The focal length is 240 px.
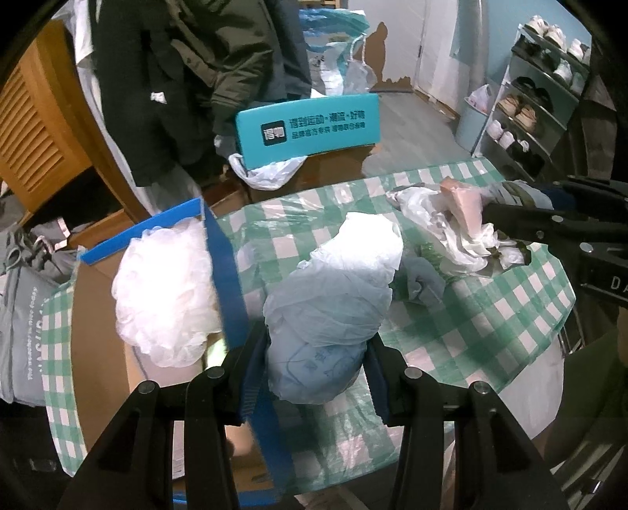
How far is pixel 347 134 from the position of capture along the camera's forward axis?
506 millimetres

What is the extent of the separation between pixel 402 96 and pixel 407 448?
1.947m

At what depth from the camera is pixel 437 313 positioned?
0.297 metres

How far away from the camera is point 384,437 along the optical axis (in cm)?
21.0

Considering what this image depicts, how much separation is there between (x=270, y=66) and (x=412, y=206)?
48.3cm

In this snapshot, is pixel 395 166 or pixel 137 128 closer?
pixel 137 128

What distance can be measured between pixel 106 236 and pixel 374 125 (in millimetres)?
943

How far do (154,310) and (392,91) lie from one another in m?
1.959

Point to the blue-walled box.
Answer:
(224, 275)

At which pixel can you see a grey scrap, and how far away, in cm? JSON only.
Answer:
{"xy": [424, 279], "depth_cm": 27.8}

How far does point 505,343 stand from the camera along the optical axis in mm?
251

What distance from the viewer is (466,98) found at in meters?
0.874

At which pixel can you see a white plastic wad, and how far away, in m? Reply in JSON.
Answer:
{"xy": [165, 290], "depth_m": 0.180}

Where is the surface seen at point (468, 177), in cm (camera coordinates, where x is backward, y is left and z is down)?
(-41.0, -33.2, -18.6)

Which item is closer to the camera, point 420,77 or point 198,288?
point 198,288

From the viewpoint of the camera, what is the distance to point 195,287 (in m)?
0.190

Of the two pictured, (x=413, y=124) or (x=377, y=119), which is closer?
(x=377, y=119)

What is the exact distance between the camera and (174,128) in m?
0.413

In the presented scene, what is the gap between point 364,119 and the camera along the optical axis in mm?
493

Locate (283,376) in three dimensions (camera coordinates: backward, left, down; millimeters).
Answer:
(-81, 11, 41)
